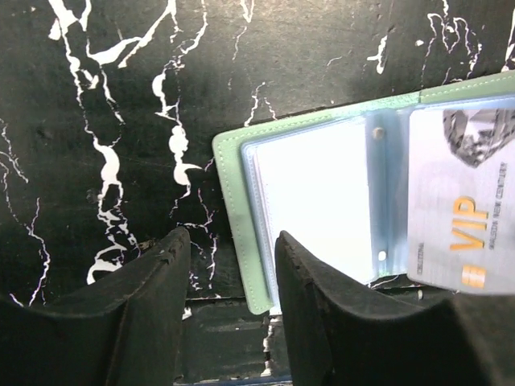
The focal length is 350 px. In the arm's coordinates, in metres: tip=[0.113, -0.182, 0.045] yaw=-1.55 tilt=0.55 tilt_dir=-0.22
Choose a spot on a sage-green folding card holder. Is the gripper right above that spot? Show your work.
Sage-green folding card holder: at (513, 80)
Going straight down, the gripper lands at: (222, 211)
Error right in the picture ≈ 0.145 m
Error up in the picture ≈ 0.064 m
Picture right, in the arm's axes = (cos(yaw), sin(yaw)) = (cos(-1.55), sin(-1.55)) = (0.021, -1.000)
Picture up, in the arm's axes = (-sin(yaw), cos(yaw)) = (1.000, 0.021)
Move = error right × picture right + error up × picture up = 0.145 × (0.021, -1.000) + 0.064 × (1.000, 0.021) = (0.067, -0.144) m
Goal = tip + move = (0.113, -0.182) + (0.067, -0.144) = (0.180, -0.326) m
Distance to move = √(0.067² + (-0.144)²) = 0.159 m
Lined up (within 0.02 m)? 0.159 ≥ 0.02, so no
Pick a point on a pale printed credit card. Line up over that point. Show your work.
Pale printed credit card: at (496, 166)
Going straight down, the gripper lands at: (222, 211)
Error right in the picture ≈ 0.096 m
Error up in the picture ≈ 0.034 m
Picture right, in the arm's axes = (cos(yaw), sin(yaw)) = (cos(-1.55), sin(-1.55)) = (0.021, -1.000)
Picture up, in the arm's axes = (-sin(yaw), cos(yaw)) = (1.000, 0.021)
Move = error right × picture right + error up × picture up = 0.096 × (0.021, -1.000) + 0.034 × (1.000, 0.021) = (0.036, -0.095) m
Goal = tip + move = (0.113, -0.182) + (0.036, -0.095) = (0.149, -0.277) m
Distance to move = √(0.036² + (-0.095)²) = 0.102 m
Already lined up (within 0.02 m)? 0.102 ≥ 0.02, so no
